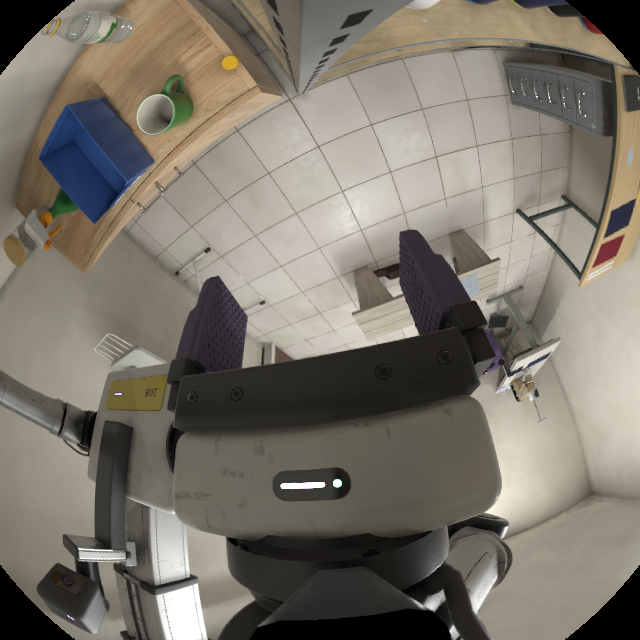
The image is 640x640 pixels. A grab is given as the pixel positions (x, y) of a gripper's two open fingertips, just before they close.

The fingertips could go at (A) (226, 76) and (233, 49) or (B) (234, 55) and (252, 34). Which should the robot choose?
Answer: A

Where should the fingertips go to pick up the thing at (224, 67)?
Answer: [[222, 74], [239, 51]]

